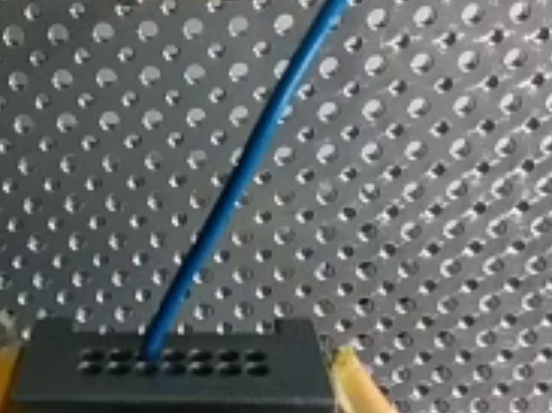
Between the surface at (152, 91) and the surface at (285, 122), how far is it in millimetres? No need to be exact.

62mm

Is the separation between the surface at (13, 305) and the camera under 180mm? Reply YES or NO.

NO

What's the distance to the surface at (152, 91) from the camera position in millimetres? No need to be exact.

411mm

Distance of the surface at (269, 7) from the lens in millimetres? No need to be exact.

402mm

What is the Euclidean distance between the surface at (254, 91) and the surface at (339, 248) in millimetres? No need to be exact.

88mm

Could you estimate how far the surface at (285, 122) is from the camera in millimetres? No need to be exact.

421mm

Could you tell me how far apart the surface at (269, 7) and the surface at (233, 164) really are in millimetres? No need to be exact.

73mm

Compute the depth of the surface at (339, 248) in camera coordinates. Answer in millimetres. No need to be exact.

446mm

